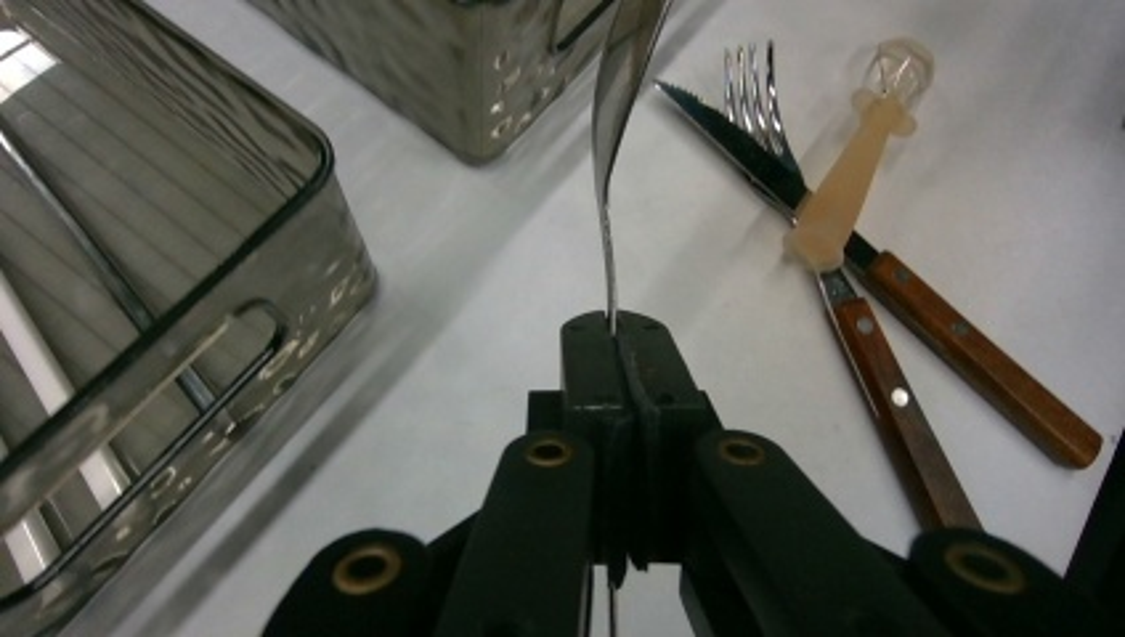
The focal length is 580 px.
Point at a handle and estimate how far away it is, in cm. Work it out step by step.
Pixel: (1020, 399)
Endpoints: (871, 267), (1092, 461)
Size in pixels = sqrt((1092 - 871)^2 + (461 - 267)^2) = 294 px
Real size ≈ 9.7 cm
Distance = focal length * real size / size in pixels = 580 * 9.7 / 294 = 19.1 cm
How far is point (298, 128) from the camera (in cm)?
12.6
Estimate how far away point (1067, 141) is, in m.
0.250
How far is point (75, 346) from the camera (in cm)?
17.5
